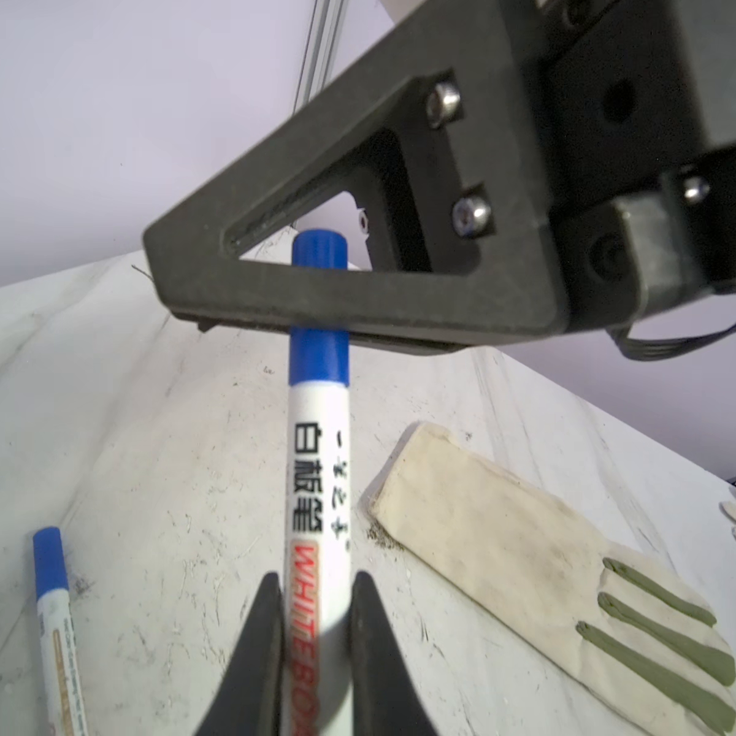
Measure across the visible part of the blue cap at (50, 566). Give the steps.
True size ≈ 3.1 cm
Endpoints: (48, 527), (52, 590)
Apparent size = √((52 - 48)² + (590 - 527)²) = 63 px
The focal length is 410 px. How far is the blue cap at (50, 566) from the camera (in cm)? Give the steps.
Distance = focal length · true size / apparent size = 410 · 3.1 / 63 = 20.2 cm
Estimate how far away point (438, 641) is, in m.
0.251
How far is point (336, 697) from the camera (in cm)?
6.2
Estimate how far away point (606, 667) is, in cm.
25.9
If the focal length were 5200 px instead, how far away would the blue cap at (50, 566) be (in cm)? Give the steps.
Distance = focal length · true size / apparent size = 5200 · 3.1 / 63 = 255.9 cm
